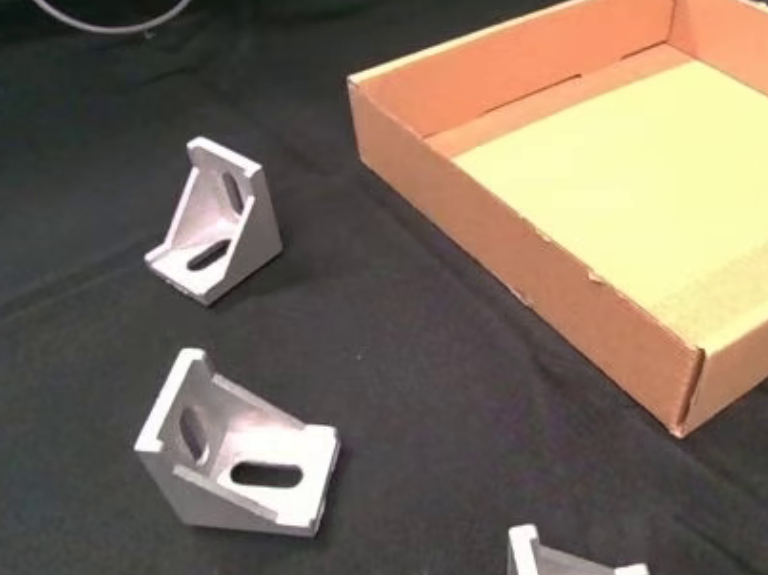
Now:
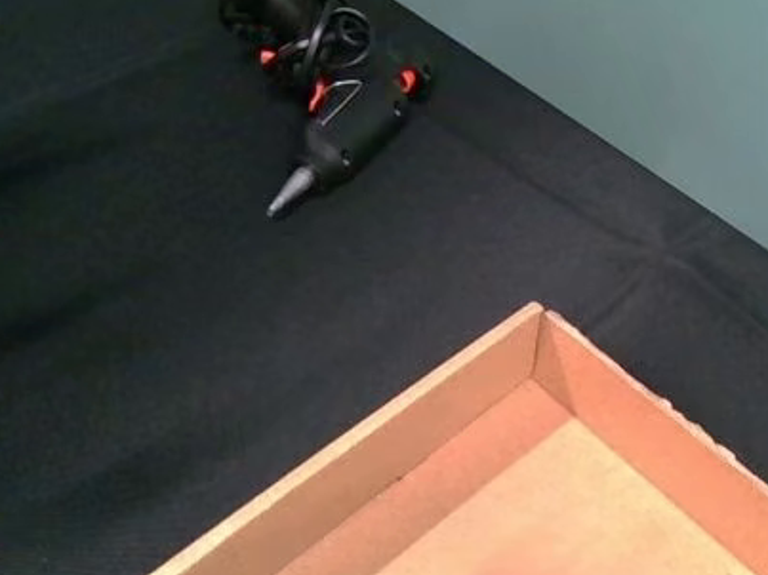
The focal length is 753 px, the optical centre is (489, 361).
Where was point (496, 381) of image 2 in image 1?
[645, 25]
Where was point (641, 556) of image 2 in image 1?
[743, 115]
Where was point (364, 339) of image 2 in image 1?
hidden
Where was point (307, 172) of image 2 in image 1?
out of view
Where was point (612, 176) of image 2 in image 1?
out of view
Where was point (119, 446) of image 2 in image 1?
hidden
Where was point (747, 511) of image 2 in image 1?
out of view
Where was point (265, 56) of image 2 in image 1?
out of view
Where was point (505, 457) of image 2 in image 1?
[650, 73]
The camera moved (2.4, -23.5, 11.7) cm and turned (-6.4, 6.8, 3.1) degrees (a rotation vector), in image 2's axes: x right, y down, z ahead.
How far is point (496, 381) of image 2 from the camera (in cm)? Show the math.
In image 1: (645, 25)
Lens distortion: small
Without the rotation = (645, 25) rotated by (6.4, -6.8, -3.1) degrees = (539, -81)
Disparity in y = -81 - 381 = -462 px
Pixels from centre = -81 - 361 = -442 px
Depth = (focal length * move down - pixels from centre * move ahead) / disparity = (753 * (-23.5) - (-442) * 11.7) / (-462) = (-17695.5 - (-5171.4)) / (-462) = -12524.1 / (-462) = 27.1 cm
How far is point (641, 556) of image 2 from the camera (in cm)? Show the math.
In image 1: (743, 115)
Lens distortion: small
Without the rotation = (743, 115) rotated by (6.4, -6.8, -3.1) degrees = (640, 16)
Disparity in y = 16 - 556 = -540 px
Pixels from centre = 16 - 361 = -345 px
Depth = (focal length * move down - pixels from centre * move ahead) / disparity = (753 * (-23.5) - (-345) * 11.7) / (-540) = (-17695.5 - (-4036.5)) / (-540) = -13659 / (-540) = 25.3 cm
